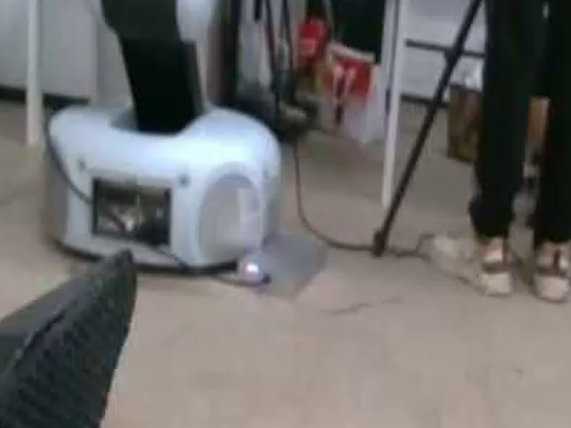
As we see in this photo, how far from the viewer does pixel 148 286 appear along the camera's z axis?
1.529 meters

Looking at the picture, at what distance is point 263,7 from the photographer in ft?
10.121

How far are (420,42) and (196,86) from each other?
85.34 inches

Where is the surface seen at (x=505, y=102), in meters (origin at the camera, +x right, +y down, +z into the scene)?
(0.541, -0.205, 1.669)

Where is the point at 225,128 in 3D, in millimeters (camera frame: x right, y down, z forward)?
(-135, -150, 1708)

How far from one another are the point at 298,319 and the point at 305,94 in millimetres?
1845

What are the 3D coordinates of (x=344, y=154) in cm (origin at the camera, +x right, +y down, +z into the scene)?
(24.9, -17.9, 284.5)

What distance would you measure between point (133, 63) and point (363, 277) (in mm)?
646

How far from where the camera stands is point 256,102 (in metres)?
2.938

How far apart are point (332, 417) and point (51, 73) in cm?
195.0

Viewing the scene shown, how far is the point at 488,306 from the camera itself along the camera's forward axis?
5.329 feet

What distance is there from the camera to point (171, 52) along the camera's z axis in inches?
63.29

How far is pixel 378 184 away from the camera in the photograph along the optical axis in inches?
98.43

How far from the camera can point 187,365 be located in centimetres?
125.8

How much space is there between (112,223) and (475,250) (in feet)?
2.892

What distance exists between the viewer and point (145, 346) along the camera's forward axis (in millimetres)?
1298

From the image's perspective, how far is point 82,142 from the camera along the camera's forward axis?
1.596 m

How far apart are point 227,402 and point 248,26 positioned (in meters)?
2.103
